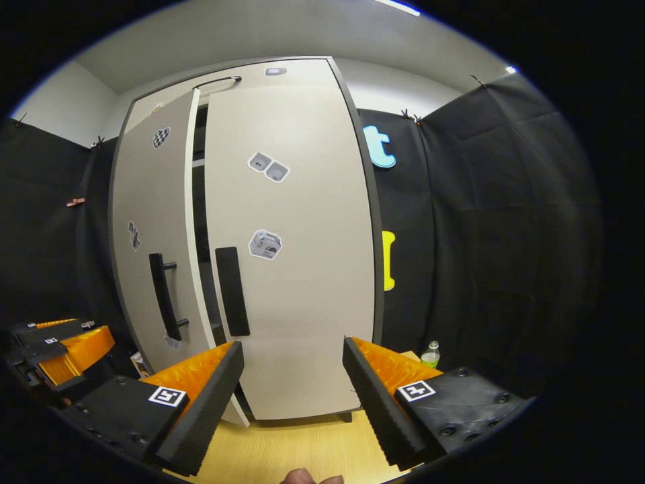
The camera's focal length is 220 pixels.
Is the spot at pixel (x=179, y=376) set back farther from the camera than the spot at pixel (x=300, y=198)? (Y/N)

N

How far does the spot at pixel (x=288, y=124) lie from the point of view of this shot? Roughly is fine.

31 cm

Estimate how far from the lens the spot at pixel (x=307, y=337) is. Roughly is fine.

32 cm

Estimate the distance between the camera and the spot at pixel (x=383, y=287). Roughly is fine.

35 cm

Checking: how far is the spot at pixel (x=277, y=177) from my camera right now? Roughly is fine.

31 cm

